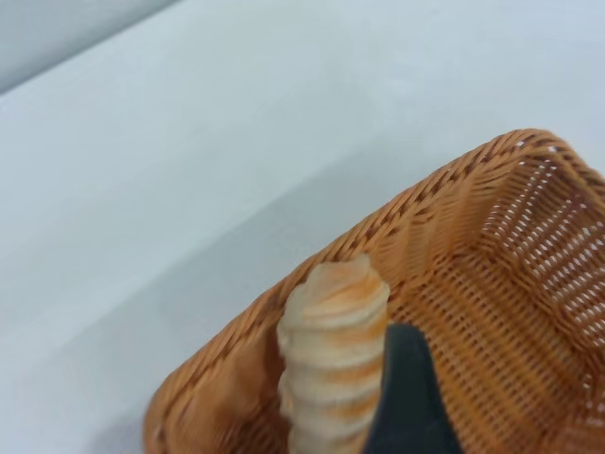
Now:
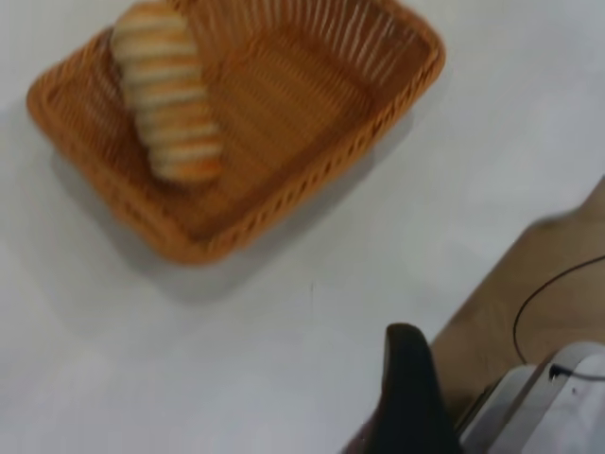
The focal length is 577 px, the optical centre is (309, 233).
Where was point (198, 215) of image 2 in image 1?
out of view
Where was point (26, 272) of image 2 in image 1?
out of view
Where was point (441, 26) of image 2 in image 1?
out of view
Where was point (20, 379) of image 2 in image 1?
out of view
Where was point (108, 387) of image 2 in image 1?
out of view
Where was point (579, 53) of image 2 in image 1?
out of view
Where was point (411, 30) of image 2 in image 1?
out of view
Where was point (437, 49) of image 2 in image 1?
out of view
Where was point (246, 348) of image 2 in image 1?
out of view
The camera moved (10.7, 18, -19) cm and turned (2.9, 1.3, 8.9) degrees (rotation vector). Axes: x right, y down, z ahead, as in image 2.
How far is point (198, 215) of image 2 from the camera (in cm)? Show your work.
In image 1: out of view, so can't triangulate
Depth by eye: about 43.3 cm
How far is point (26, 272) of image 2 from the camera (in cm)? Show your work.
In image 1: out of view, so can't triangulate
Depth by eye: about 39.6 cm
